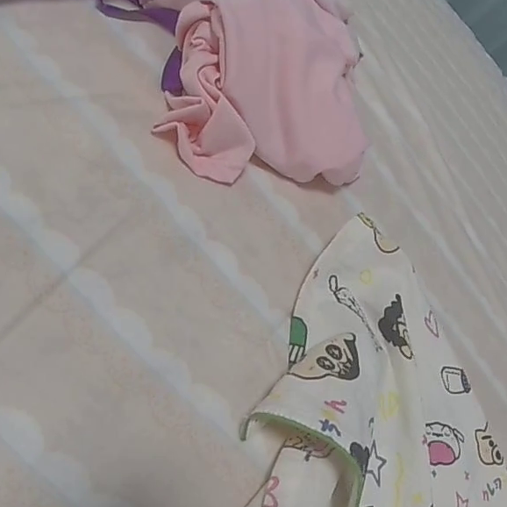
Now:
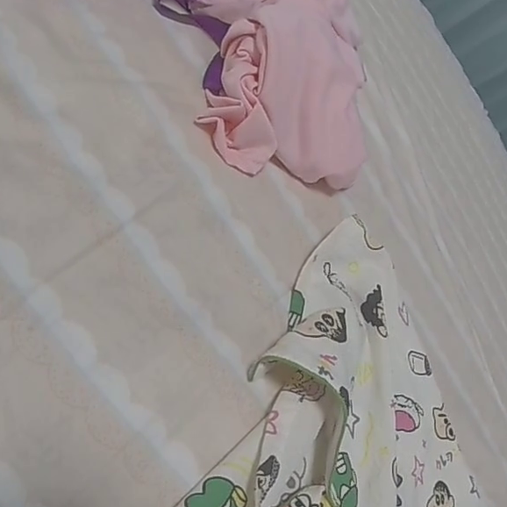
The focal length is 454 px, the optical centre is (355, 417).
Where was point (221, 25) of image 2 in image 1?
[174, 14]
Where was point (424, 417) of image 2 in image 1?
[465, 443]
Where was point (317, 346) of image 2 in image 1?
[321, 391]
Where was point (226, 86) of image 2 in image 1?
[185, 83]
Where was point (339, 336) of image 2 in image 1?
[349, 371]
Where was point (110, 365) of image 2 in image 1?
[63, 452]
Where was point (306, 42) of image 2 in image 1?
[273, 16]
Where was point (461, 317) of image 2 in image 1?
[501, 313]
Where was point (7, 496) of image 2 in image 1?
out of view
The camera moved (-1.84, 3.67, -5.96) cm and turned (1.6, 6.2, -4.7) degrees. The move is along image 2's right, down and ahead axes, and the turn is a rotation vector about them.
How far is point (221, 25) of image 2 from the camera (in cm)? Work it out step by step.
Match in image 1: (174, 14)
Lens distortion: too large to triangulate
Estimated depth ~ 30.6 cm
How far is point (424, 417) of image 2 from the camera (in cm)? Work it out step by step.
Match in image 1: (465, 443)
Lens distortion: small
Without the rotation = (465, 443) rotated by (-1.6, -6.2, 4.7) degrees = (411, 462)
Disparity in y = 462 - 417 = 45 px
Pixels from centre = 462 - 417 = 45 px
Depth = (focal length * move down - pixels from centre * move ahead) / disparity = (454 * 3.67 - 45 * (-5.96)) / 45 = (1666.18 - (-268.2)) / 45 = 1934.38 / 45 = 43.0 cm
